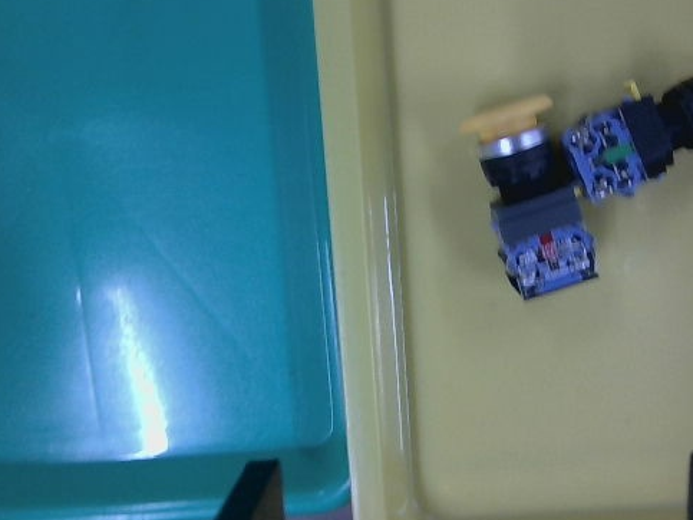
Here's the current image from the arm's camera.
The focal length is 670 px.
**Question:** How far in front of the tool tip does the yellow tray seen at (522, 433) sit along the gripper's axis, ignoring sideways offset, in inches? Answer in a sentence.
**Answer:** Looking down the gripper's axis, the fingertips are behind the yellow tray seen at (522, 433) by 5.5 inches.

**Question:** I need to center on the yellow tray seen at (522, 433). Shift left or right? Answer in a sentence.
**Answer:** Relative to my fingers, the yellow tray seen at (522, 433) is on my right.

